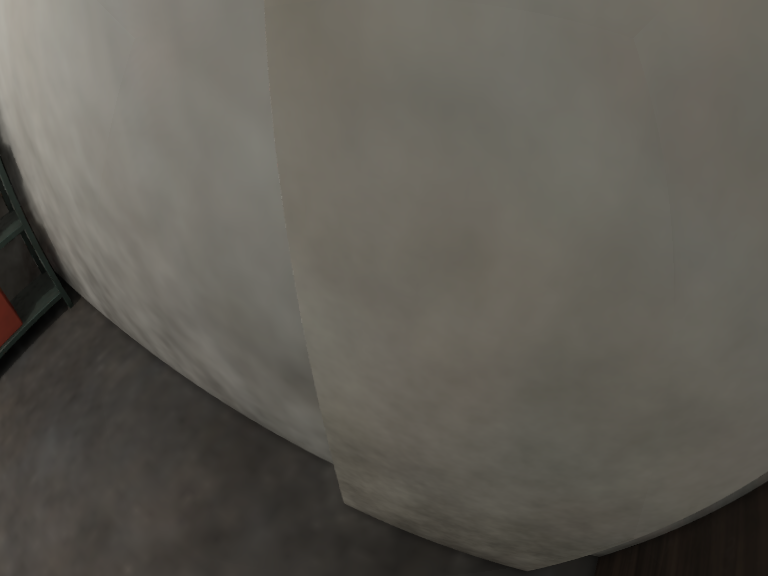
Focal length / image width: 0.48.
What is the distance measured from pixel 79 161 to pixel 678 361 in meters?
1.118

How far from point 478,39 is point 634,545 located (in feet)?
3.793

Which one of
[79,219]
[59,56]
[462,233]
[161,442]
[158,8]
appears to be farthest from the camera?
[161,442]

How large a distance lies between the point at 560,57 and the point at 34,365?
2110 millimetres

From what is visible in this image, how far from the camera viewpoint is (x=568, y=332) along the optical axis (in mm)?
252

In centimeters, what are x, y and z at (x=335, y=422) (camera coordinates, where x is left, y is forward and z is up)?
(7.6, 54.8, -21.0)

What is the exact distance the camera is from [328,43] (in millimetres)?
192

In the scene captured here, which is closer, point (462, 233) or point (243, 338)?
point (462, 233)

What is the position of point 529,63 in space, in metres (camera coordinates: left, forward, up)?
(-0.075, 0.156, 0.116)

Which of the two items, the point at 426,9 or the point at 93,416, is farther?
the point at 93,416

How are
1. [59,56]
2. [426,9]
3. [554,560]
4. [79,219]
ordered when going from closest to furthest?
[426,9] → [59,56] → [554,560] → [79,219]

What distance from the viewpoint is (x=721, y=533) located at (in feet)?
1.270

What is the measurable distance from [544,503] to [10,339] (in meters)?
2.175

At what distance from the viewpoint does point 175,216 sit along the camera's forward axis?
1.889 ft

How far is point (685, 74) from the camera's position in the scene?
11.7 cm

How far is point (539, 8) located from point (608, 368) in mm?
257

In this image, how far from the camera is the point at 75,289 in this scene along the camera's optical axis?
5.067 feet

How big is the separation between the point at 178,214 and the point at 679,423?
75.3 cm

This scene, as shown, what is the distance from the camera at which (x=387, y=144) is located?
22.4cm

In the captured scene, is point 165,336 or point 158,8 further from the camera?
point 165,336

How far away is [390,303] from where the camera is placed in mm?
317

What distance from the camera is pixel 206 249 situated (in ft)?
1.944

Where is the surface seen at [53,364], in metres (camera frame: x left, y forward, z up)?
(1.541, 1.206, -0.357)
